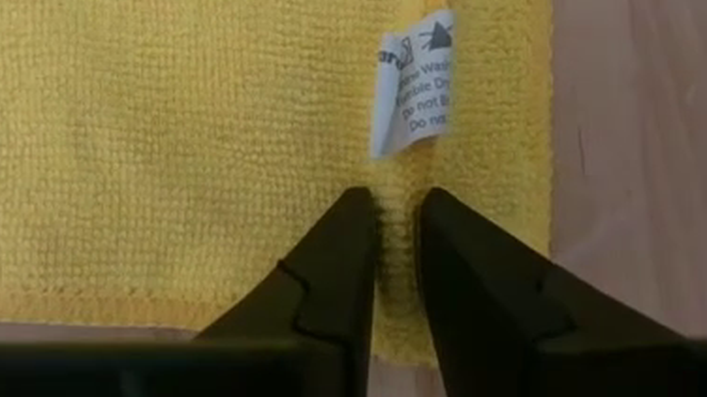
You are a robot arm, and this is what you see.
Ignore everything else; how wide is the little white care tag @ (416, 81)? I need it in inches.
I'd say 0.5 inches.
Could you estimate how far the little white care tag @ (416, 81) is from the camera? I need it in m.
I'd say 0.112 meters.
